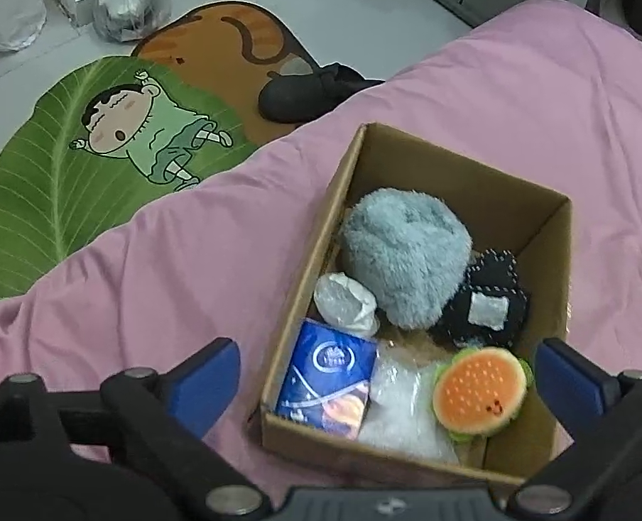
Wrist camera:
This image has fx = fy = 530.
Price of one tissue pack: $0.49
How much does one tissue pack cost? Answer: One tissue pack costs $0.49.
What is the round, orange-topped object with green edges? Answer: It is a soft toy that looks like a burger.
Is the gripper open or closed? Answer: The gripper is open.
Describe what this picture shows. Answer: A gripper with blue pads is held over an open cardboard box of soft toys and small packages resting on pink fabric, with a leaf-shaped mat and a dark shoe nearby.
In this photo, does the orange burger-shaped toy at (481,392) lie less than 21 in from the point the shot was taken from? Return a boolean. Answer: true
